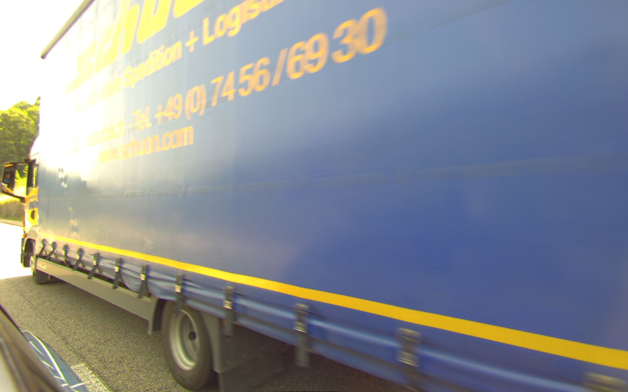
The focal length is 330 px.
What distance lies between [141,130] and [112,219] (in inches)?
38.0

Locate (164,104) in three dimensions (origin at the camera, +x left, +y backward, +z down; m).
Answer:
(1.16, -2.63, -0.71)

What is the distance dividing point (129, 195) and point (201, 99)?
1378 millimetres

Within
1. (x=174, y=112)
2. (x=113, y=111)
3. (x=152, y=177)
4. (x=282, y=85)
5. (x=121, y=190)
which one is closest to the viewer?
(x=282, y=85)

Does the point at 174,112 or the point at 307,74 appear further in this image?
the point at 174,112

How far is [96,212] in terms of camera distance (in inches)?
137

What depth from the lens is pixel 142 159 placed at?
112 inches

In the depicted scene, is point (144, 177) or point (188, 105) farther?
point (144, 177)

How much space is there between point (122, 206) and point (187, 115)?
49.8 inches

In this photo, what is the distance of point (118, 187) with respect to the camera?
3.11 metres

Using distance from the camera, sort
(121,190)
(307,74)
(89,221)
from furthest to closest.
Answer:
(89,221) > (121,190) > (307,74)

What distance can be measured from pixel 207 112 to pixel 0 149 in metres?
103

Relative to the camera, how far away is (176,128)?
250cm

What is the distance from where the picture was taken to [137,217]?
2850 millimetres

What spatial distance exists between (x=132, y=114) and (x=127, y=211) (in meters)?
0.86

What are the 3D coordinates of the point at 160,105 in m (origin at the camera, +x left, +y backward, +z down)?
(1.21, -2.66, -0.71)

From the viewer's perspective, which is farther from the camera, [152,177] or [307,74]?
[152,177]

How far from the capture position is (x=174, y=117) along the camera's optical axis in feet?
8.33

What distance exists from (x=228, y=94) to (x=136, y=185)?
152cm

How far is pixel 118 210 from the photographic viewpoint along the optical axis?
3.08m

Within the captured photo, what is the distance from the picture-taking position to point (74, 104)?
4070 millimetres

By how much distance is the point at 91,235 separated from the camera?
356 cm

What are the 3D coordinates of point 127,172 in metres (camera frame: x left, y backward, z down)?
(1.70, -3.04, -0.20)
